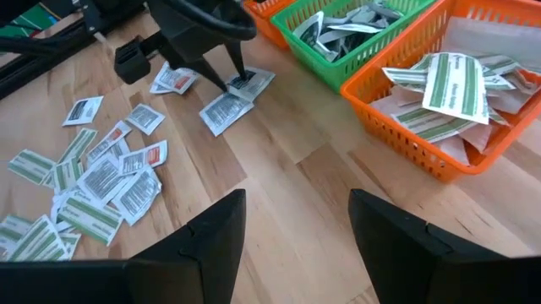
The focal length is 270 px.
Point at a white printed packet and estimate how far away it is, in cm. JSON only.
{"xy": [150, 155], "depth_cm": 32.0}
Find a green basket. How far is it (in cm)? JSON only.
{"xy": [336, 71], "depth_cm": 24.0}
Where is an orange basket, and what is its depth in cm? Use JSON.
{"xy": [365, 88], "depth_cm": 23.4}
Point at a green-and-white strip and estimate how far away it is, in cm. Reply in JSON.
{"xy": [96, 220], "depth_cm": 29.4}
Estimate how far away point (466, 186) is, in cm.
20.8
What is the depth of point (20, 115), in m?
0.456
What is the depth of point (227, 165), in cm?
28.3
